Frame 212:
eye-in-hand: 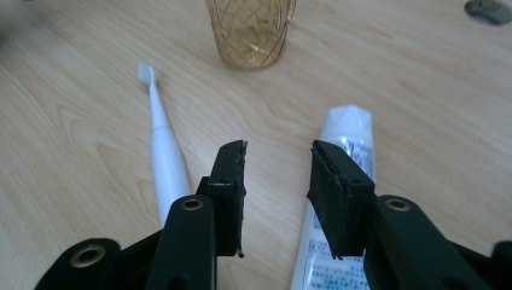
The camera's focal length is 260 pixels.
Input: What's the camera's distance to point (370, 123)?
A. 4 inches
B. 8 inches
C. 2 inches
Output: B.
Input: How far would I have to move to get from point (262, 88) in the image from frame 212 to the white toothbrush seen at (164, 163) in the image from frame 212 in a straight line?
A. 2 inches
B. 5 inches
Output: B.
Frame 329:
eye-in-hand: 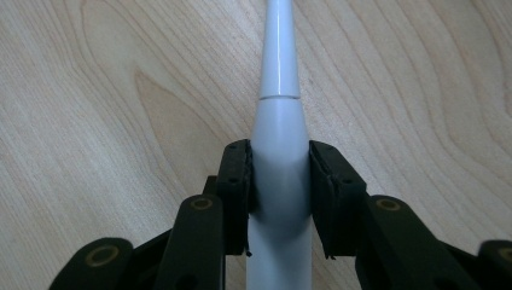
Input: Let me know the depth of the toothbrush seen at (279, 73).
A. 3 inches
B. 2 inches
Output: A.
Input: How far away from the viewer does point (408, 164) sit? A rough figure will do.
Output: 4 inches
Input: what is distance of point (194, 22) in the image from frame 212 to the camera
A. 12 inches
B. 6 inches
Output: A.
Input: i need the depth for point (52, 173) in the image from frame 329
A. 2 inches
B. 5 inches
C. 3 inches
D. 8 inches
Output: B.
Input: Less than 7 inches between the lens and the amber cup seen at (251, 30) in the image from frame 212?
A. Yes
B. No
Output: B.
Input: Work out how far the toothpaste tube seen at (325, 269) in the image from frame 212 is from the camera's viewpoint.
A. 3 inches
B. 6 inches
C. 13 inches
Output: B.
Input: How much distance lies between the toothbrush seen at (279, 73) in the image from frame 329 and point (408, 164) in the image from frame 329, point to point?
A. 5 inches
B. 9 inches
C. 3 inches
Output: C.
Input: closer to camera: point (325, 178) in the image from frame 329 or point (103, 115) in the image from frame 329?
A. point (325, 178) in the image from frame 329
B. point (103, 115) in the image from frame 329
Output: A.
